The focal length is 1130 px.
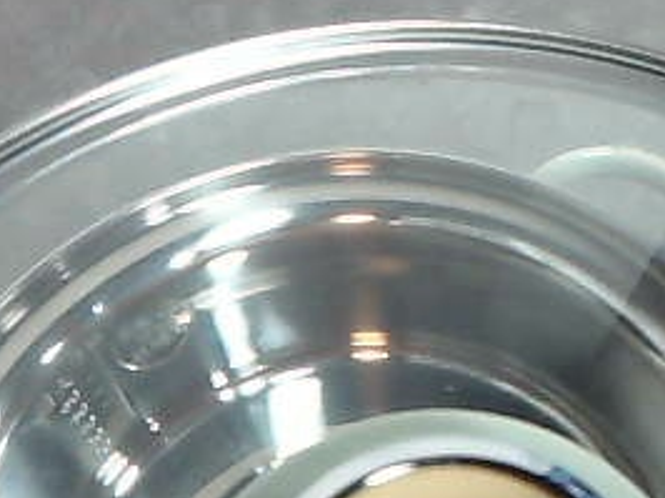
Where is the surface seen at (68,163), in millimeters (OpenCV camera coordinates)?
(-43, -14, 193)

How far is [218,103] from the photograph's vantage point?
0.197 meters

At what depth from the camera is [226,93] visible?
0.198m

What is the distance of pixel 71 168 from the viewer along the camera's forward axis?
19.3 cm

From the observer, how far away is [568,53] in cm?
20.3

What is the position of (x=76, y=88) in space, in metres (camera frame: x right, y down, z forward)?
(-0.114, -0.071, 0.533)

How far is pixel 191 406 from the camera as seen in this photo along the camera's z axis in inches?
7.73

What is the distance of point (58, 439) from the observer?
18.9cm

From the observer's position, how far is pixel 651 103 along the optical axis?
0.201 meters

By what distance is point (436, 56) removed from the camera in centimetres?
20.2

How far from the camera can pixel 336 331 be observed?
0.200 metres
